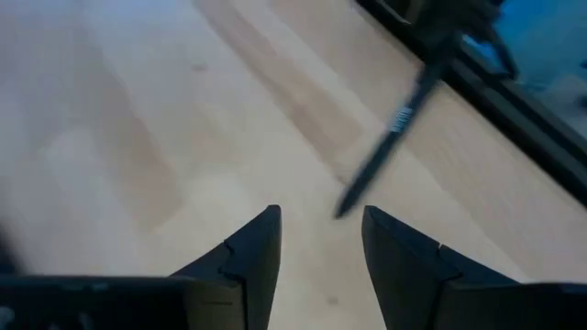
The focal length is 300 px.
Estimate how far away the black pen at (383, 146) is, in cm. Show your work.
True size ≈ 13.8 cm
Opposite edges: (337, 217), (458, 33)
Size in the image = √((458 - 337)² + (217 - 33)²) = 220 px
Depth = focal length × true size / size in the image = 300 × 13.8 / 220 = 18.8 cm
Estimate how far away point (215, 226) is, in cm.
21.6
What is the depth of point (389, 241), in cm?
8.2
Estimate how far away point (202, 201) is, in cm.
22.3
